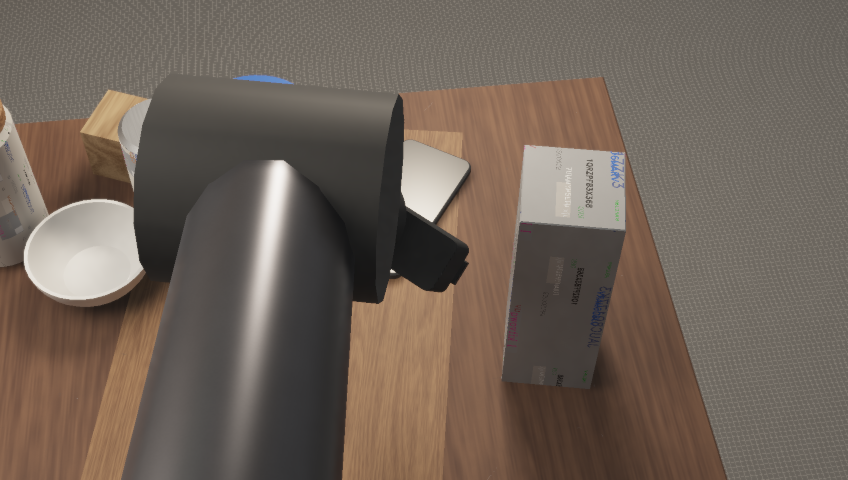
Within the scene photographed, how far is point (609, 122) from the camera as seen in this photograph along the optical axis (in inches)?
43.80

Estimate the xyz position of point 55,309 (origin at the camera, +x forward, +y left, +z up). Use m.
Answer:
(0.975, 0.305, -0.058)

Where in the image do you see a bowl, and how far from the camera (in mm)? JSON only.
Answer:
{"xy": [85, 253], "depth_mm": 1005}

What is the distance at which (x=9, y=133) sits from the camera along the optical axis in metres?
0.915

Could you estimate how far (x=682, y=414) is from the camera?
3.012 feet

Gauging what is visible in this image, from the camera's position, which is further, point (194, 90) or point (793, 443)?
point (793, 443)

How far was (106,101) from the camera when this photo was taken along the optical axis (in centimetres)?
104.6

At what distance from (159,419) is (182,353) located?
3.3 cm

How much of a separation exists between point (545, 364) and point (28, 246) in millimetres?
433

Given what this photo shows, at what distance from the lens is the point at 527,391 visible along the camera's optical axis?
3.051ft

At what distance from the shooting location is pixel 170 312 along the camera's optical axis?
490 mm

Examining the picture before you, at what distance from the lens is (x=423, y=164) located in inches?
41.95

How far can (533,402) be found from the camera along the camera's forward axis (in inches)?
36.37

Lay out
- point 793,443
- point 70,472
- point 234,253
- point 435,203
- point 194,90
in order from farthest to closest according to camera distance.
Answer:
point 793,443, point 435,203, point 70,472, point 194,90, point 234,253

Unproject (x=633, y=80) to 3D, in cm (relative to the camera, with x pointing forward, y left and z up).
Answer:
(248.6, -44.3, 33.7)

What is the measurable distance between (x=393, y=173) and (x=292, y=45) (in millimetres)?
2000

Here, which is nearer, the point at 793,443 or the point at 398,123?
the point at 398,123

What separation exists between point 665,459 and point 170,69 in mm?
1834
